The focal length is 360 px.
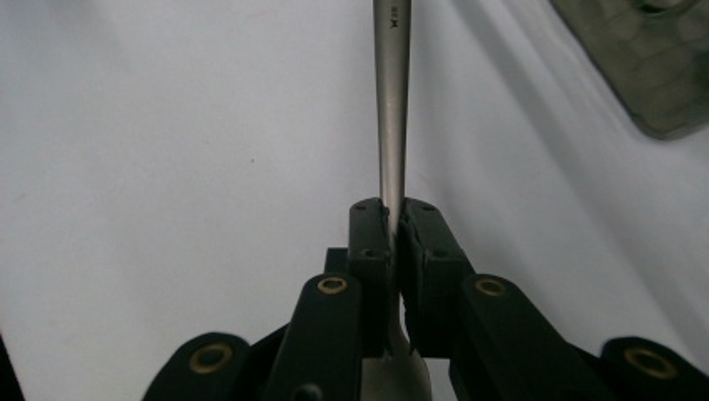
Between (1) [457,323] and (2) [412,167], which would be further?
(2) [412,167]

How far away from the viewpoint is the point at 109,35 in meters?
0.16

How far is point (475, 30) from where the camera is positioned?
5.57 inches

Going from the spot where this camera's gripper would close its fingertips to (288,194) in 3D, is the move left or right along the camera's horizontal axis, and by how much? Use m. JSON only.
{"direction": "left", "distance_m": 0.035}

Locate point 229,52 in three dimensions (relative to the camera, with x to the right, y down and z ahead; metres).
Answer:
(-0.052, -0.062, 0.153)

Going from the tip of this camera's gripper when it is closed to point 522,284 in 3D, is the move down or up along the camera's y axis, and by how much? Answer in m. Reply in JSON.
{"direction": "down", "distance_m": 0.024}

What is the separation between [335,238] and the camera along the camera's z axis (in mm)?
139

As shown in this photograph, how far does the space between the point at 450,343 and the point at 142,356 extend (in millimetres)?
128

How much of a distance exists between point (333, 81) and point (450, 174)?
0.195 ft

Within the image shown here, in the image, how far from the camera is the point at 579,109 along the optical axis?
0.440 ft

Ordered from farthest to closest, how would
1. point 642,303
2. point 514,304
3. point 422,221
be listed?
point 642,303 > point 422,221 > point 514,304

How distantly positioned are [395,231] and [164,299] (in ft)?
0.34

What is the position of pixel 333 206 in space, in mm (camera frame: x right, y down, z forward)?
(-8, 2, 141)

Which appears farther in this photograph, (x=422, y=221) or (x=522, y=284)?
(x=522, y=284)

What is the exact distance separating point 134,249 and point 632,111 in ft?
0.65

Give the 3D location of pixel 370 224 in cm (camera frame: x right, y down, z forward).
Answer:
(0.4, 0.6, 8.9)

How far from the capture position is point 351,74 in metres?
0.14

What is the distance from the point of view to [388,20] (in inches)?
3.64

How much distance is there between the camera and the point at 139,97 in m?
0.15

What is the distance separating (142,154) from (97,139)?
23 millimetres

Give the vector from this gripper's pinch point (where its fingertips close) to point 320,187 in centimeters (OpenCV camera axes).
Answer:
(-2.2, -1.1, 3.0)

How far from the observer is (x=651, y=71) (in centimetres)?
11.6

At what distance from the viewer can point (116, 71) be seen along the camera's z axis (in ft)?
0.52

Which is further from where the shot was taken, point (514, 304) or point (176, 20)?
point (176, 20)

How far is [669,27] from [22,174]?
0.812 feet

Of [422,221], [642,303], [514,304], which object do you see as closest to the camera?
[514,304]

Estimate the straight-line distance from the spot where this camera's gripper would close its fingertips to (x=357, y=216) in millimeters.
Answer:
20
